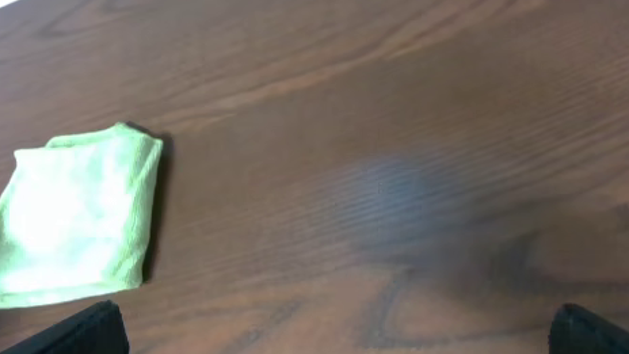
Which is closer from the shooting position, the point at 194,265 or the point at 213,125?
the point at 194,265

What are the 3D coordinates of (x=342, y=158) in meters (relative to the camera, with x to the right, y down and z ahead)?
(0.022, -0.015, 0.342)

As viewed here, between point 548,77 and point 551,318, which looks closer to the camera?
point 551,318

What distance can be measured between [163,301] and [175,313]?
15 mm

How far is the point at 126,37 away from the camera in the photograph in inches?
19.97

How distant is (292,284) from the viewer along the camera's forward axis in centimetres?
30.5

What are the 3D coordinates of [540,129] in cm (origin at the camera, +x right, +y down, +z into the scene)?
(15.9, -3.4, 30.4)

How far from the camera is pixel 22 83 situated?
52.4 cm

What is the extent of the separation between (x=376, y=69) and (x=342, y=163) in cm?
9.4

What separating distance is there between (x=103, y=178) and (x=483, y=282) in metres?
0.300

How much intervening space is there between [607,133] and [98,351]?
0.319 m

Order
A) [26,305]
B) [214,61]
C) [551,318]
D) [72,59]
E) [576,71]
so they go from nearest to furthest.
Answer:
[551,318], [576,71], [26,305], [214,61], [72,59]

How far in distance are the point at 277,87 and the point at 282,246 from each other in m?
0.153

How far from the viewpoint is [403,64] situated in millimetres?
368

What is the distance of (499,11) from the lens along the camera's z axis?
365 millimetres

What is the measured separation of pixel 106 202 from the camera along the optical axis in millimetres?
353

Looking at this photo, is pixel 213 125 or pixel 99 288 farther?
pixel 213 125

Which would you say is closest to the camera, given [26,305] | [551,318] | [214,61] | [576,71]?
[551,318]

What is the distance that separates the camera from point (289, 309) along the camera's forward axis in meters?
0.296

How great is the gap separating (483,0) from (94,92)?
39.9cm

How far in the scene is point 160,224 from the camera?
1.194 feet

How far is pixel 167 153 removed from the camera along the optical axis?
399mm

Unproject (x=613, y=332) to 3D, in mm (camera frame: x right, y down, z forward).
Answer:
(52, 27, 75)
